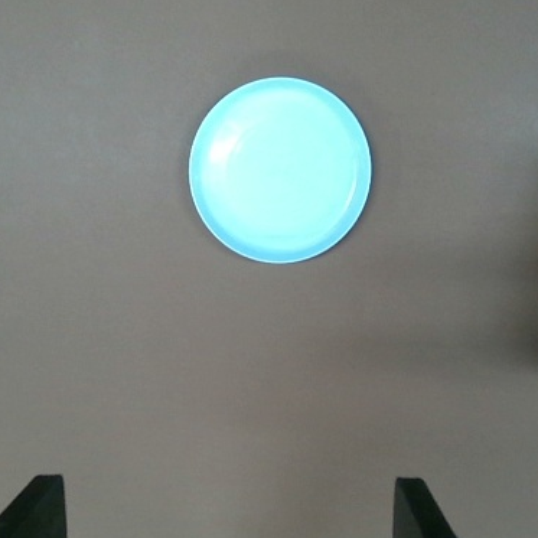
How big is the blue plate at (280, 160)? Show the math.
True size ≈ 18.5 cm
Edges: (279, 78), (279, 263)
Size in pixels = 263 − 78 = 185 px
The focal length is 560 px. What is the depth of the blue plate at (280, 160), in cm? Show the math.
Distance = focal length × true size ÷ size in pixels = 560 × 18.5 ÷ 185 = 56.0 cm
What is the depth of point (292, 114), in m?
0.56
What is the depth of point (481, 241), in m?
0.59
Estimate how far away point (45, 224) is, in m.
0.61
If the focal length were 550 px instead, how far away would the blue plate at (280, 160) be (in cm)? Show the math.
Distance = focal length × true size ÷ size in pixels = 550 × 18.5 ÷ 185 = 55.0 cm
